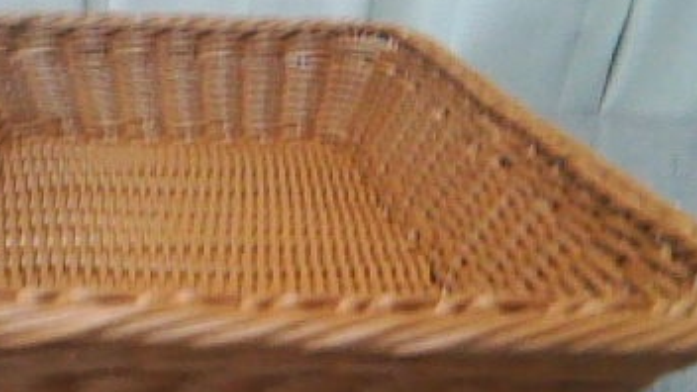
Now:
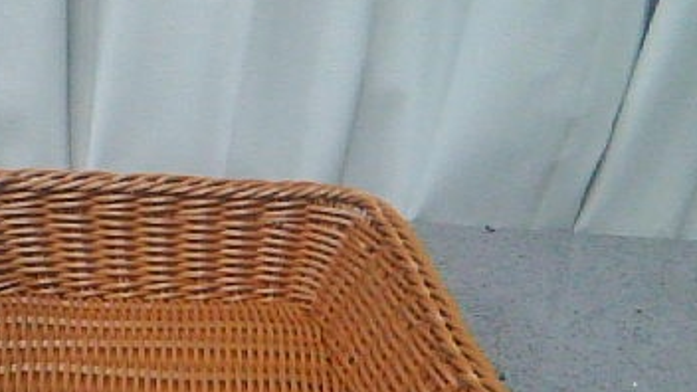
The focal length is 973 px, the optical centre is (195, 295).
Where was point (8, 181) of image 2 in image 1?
[28, 19]
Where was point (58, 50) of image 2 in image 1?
out of view
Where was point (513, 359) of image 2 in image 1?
hidden
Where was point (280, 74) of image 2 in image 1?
out of view
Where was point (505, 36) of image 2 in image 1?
out of view
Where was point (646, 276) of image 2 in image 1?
[680, 137]
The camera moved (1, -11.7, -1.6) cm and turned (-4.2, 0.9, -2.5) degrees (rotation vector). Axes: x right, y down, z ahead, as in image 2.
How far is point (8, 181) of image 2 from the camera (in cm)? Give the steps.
In image 1: (28, 19)
Lens distortion: small
Without the rotation = (28, 19) rotated by (4.2, -0.9, 2.5) degrees = (22, -68)
Disparity in y = -68 − 181 = -249 px
Pixels from centre = -68 − 295 = -363 px
Depth = (focal length × move down − pixels from centre × move ahead) / disparity = (973 × (-11.7) − (-363) × (-1.6)) / (-249) = (-11384.1 − 580.8) / (-249) = -11964.9 / (-249) = 48.1 cm
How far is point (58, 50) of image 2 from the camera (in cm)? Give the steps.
In image 1: out of view, so can't triangulate
Depth by eye ≈ 58.9 cm
